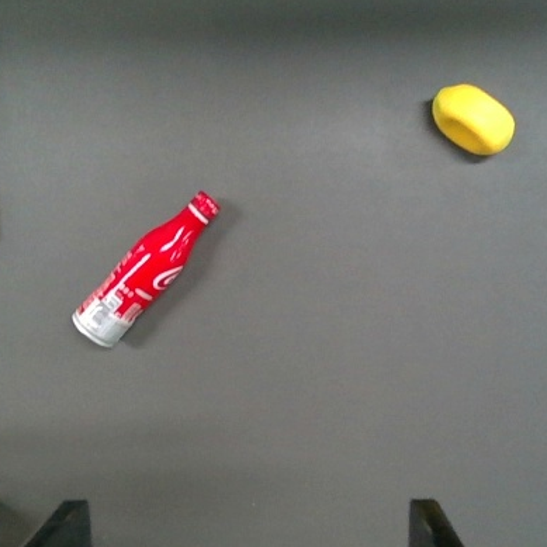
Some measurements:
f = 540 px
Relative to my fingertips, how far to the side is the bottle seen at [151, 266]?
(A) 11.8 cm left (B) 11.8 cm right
(A)
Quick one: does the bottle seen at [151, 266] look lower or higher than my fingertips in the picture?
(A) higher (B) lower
(A)
